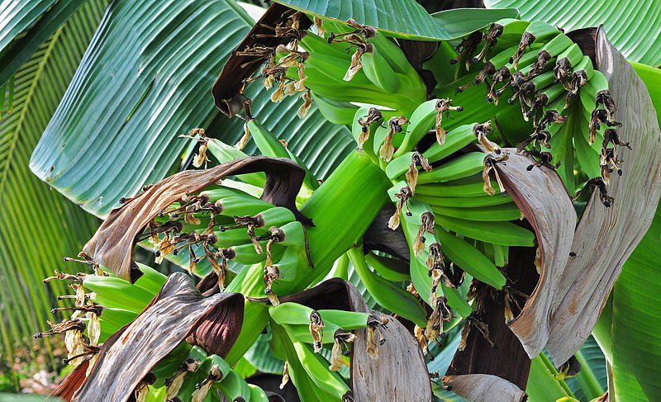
Query: Is the camera more than 200 centimeters away from the dried leaf seen at <170, 191>? Return a boolean.
Result: False
Query: Along the viewing direction, how far away is the green banana seen at <488, 231>?
Result: 113.9 centimeters from the camera.
Query: Distance of the banana stem seen at <325, 238> relative to the dried flower remnant seen at <438, 320>?
Result: It comes to 17.3 centimeters.
Query: Pixel <187, 323> nearer to the lens than pixel <582, 238>? Return a boolean.
Result: True
Query: Distance from camera to the banana stem seen at <325, 238>: does it exceed 200 centimeters? Return a boolean.
Result: False
